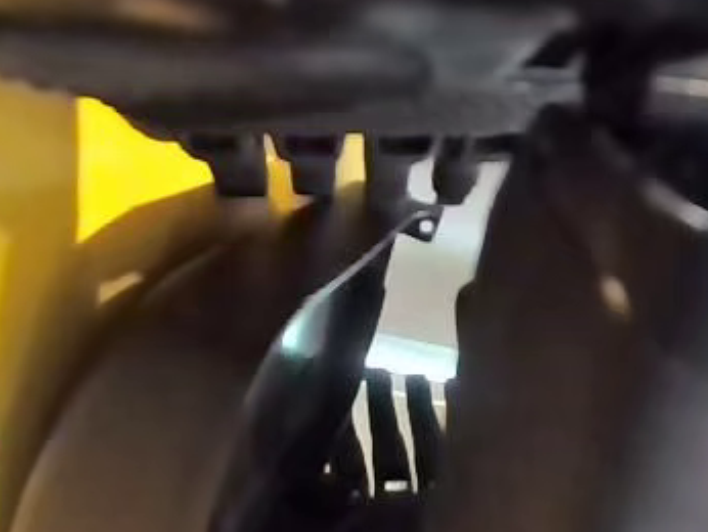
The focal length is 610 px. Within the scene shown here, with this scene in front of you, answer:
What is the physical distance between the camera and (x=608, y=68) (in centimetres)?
5.6

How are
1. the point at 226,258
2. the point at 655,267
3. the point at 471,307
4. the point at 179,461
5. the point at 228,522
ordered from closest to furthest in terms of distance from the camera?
the point at 655,267, the point at 471,307, the point at 179,461, the point at 226,258, the point at 228,522

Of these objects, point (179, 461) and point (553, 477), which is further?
point (179, 461)

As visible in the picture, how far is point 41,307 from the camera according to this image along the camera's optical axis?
115 millimetres

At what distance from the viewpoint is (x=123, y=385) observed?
0.356 ft

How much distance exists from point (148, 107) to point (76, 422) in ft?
0.21

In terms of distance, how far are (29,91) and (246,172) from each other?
0.05 metres

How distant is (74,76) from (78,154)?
0.191 feet

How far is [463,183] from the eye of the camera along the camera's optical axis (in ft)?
0.43

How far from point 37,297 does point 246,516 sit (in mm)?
116

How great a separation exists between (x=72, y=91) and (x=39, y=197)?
1.89 inches

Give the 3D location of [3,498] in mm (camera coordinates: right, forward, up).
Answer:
(-66, 117, -43)

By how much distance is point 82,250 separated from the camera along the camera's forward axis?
0.408 ft

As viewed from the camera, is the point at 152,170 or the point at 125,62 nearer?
the point at 125,62

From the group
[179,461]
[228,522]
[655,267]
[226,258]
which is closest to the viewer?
[655,267]

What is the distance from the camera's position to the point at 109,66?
0.198 feet

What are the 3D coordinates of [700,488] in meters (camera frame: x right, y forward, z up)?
(0.026, 0.047, -0.017)

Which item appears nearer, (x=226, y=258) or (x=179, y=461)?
(x=179, y=461)

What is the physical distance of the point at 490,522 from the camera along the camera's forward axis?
6.4 cm

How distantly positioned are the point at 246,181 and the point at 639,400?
0.11m

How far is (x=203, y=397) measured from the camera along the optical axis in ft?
0.34

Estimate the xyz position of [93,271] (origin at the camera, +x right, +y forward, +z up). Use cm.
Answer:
(-5.5, 12.9, -0.1)

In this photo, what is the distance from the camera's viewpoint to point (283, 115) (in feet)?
0.24
